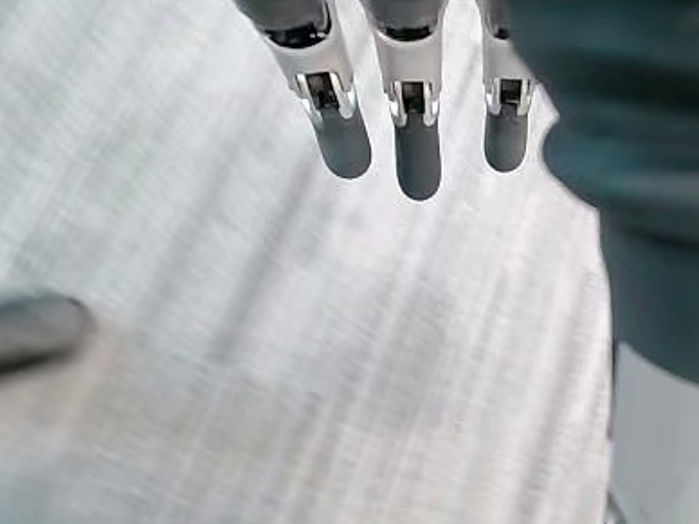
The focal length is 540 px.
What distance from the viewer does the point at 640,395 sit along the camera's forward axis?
0.061 metres

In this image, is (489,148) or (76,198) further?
(76,198)

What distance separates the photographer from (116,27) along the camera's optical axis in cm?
57.5

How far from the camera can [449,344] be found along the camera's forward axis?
0.614m

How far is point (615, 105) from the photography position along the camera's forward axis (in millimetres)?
50

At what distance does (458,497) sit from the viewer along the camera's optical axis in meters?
0.599

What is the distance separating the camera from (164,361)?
54.7 cm

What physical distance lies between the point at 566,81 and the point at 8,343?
22.20 inches

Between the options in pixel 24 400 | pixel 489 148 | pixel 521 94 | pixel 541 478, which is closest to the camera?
pixel 521 94

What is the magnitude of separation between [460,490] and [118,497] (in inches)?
13.18

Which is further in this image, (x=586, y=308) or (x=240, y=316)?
(x=586, y=308)

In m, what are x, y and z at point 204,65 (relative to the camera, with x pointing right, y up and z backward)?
(-0.141, 0.198, -0.587)

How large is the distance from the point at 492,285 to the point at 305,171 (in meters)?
0.252

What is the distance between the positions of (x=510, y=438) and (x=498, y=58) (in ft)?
1.900

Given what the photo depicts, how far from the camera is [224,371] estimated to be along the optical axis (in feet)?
1.826

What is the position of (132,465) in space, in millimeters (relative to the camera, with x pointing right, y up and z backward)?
(-188, -181, -531)

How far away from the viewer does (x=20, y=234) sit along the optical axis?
0.537 m

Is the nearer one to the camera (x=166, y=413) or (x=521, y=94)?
(x=521, y=94)

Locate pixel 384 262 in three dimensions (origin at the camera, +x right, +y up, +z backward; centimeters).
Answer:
(4.0, 0.1, -60.3)

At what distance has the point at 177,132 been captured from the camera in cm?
57.4

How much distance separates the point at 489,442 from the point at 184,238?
15.56 inches

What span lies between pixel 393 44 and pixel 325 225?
466 mm

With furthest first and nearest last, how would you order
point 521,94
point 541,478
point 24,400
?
point 541,478
point 24,400
point 521,94
